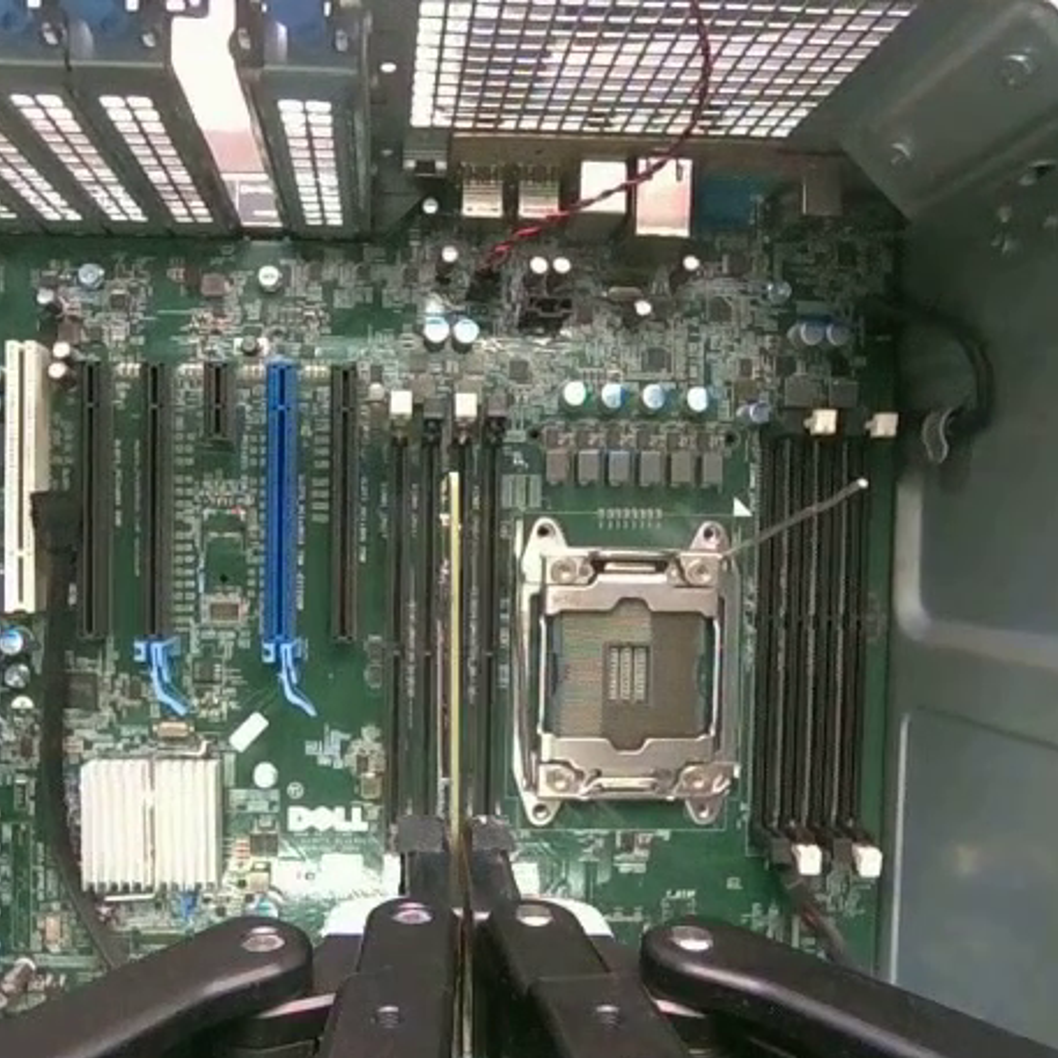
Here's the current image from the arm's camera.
Query: Relative to the heatsink located at (149, 823), tell me if the empty processor socket located at (626, 674) is right or left in the image.
Result: right
Query: Hey, quick question: would the heatsink located at (149, 823) be narrow enough for the gripper if the fingers open to 6 centimeters? Write 1 for yes and 0 for no.
Result: 1
